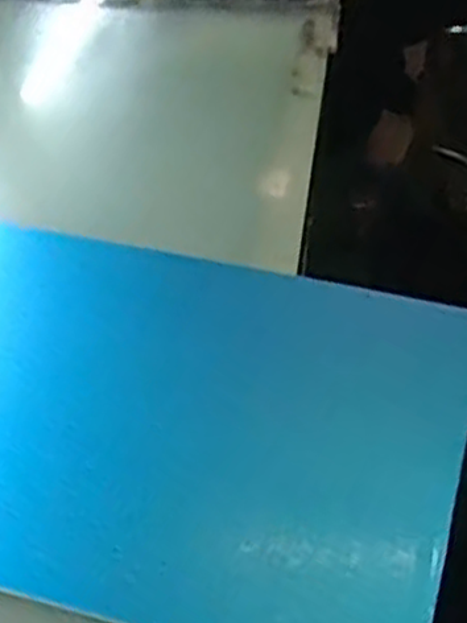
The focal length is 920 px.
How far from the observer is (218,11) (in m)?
1.06

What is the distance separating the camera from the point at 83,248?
2.307 feet

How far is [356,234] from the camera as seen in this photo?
1702 millimetres

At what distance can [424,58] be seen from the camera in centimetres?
194.2
